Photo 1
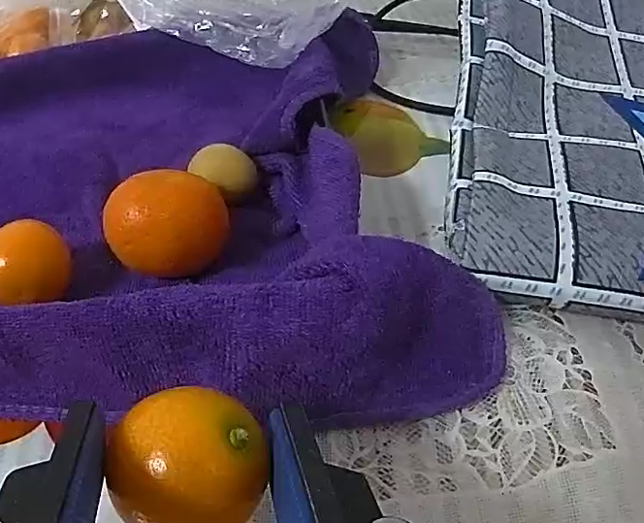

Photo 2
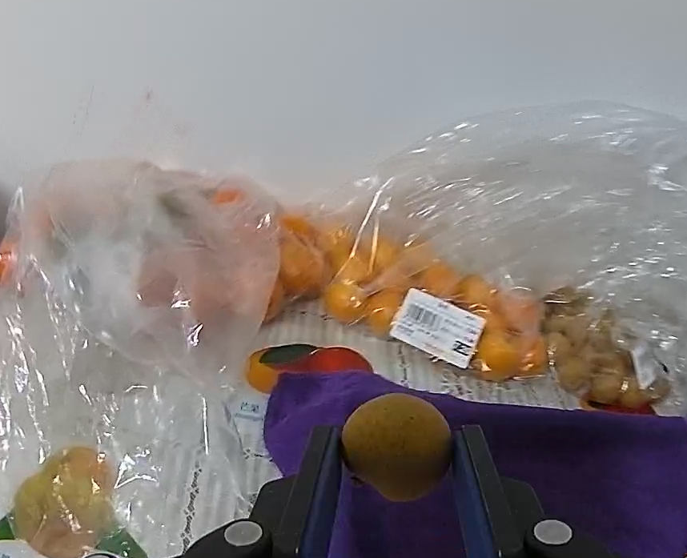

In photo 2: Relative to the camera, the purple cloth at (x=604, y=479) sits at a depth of 27.6 centimeters.
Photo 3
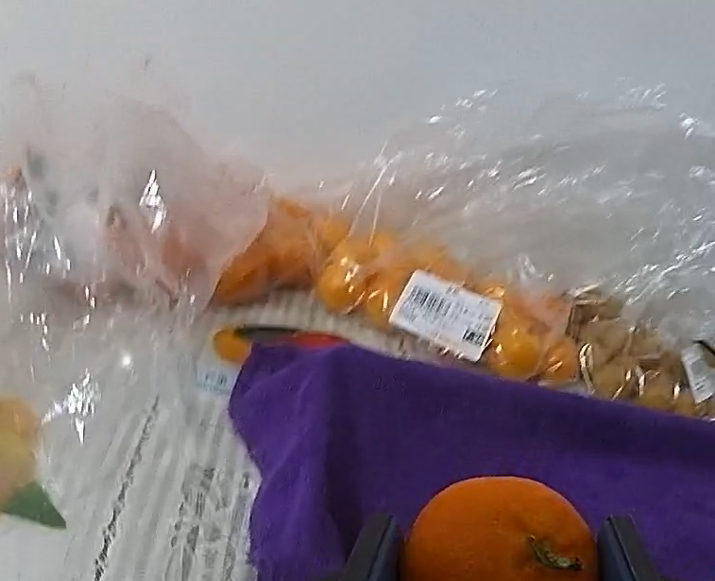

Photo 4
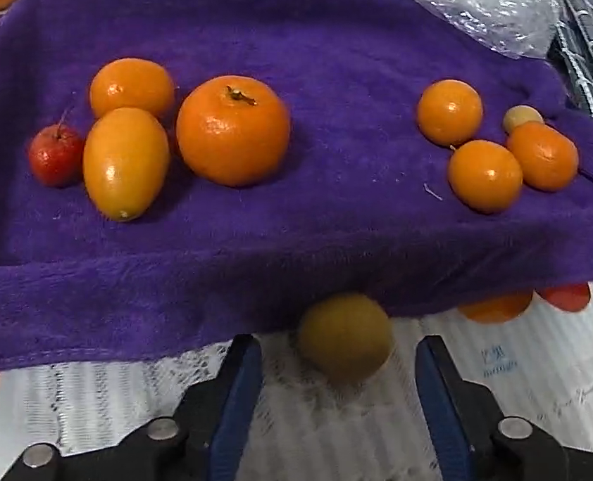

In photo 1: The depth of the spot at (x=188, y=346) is 14.4 centimeters.
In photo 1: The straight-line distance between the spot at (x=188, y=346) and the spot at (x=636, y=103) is 21.7 centimeters.
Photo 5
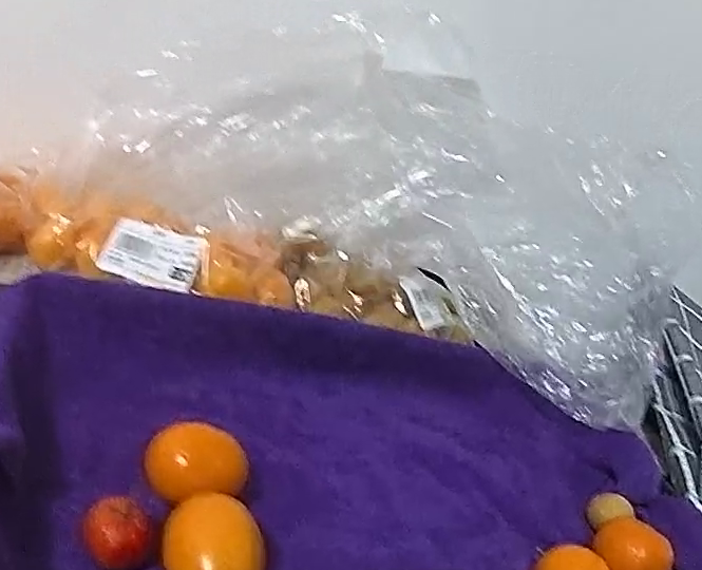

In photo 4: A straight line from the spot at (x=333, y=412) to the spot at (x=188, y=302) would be 5.5 centimeters long.
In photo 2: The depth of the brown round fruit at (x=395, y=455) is 10.9 centimeters.
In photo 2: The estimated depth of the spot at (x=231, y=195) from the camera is 34.1 centimeters.
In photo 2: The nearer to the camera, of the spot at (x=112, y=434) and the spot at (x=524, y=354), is the spot at (x=112, y=434).
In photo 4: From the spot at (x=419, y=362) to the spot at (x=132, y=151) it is 11.0 centimeters.
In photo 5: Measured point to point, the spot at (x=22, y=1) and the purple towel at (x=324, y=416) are 34.4 centimeters apart.
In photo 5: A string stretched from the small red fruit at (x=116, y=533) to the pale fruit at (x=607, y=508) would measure 23.6 centimeters.
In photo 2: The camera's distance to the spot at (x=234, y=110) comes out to 34.7 centimeters.
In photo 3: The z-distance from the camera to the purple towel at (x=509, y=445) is 26.4 centimeters.
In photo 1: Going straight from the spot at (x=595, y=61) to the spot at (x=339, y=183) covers 16.3 centimeters.
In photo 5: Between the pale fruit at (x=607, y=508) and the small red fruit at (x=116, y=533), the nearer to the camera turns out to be the small red fruit.
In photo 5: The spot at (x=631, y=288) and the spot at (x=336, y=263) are 19.1 centimeters apart.
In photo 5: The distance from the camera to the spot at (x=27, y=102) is 40.3 centimeters.
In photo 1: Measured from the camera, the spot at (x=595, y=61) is 25.4 centimeters away.
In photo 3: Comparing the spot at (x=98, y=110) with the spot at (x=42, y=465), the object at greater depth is the spot at (x=98, y=110).
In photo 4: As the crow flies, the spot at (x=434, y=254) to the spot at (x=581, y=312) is 9.9 centimeters.
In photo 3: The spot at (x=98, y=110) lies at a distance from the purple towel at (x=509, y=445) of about 27.8 centimeters.
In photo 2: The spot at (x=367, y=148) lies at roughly 35.9 centimeters from the camera.
